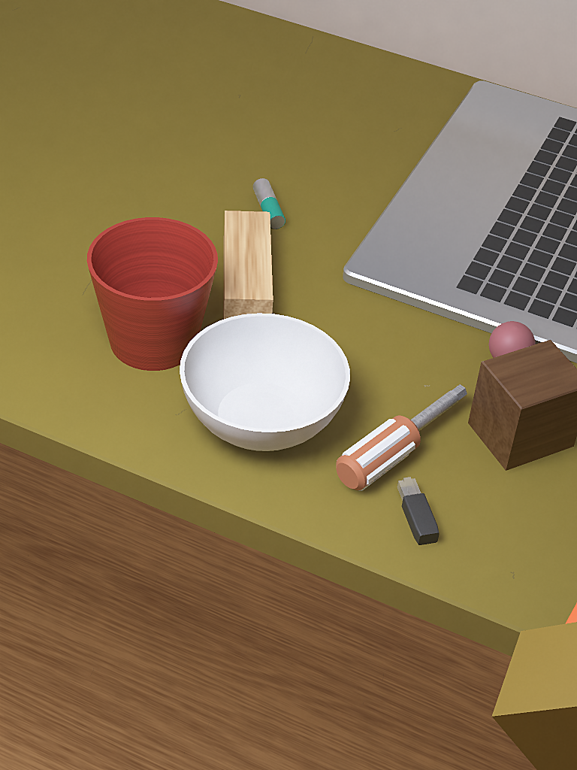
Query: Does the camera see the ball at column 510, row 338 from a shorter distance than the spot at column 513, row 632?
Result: no
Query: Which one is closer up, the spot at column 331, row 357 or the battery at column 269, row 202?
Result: the spot at column 331, row 357
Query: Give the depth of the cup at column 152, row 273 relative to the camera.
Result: 1009mm
